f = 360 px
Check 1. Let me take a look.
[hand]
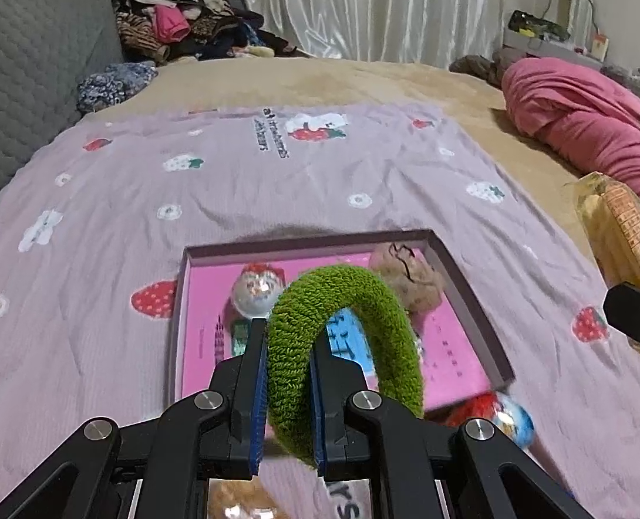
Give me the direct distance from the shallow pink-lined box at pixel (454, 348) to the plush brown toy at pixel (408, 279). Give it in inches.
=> roughly 3.5 inches
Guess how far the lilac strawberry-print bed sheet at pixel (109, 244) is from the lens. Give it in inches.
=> roughly 16.5 inches
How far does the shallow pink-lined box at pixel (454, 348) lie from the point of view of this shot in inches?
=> roughly 13.7 inches
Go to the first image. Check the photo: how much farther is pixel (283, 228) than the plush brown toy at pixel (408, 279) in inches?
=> roughly 4.2 inches
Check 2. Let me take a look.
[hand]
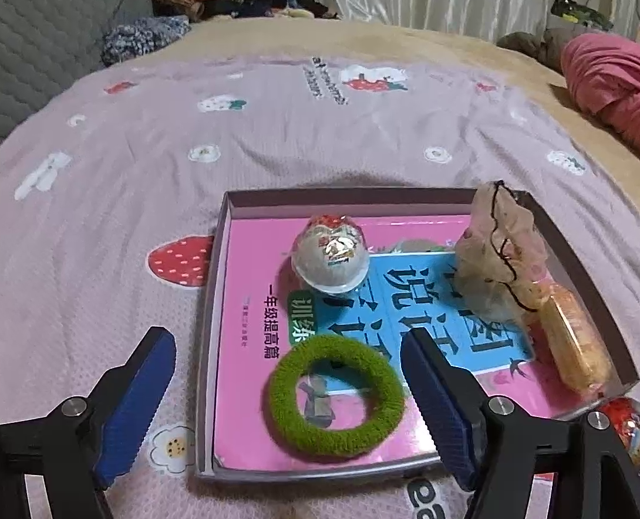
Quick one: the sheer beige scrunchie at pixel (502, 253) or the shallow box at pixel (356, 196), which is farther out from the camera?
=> the shallow box
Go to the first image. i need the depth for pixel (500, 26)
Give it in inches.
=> roughly 91.8 inches
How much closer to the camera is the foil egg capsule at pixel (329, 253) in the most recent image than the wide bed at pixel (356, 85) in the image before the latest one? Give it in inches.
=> 32.9 inches
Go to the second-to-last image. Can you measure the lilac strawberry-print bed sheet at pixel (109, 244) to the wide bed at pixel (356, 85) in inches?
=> roughly 36.6 inches
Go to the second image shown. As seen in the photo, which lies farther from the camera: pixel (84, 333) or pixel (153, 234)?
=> pixel (153, 234)
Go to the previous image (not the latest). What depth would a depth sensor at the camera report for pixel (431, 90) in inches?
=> roughly 43.5 inches
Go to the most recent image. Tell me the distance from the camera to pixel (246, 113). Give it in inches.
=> roughly 18.0 inches
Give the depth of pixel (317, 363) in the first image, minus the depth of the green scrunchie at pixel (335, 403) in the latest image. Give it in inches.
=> -4.4 inches
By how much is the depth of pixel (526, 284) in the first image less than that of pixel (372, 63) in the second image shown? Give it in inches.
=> 10.4 inches
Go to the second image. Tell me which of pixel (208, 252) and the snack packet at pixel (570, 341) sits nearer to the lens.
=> the snack packet at pixel (570, 341)
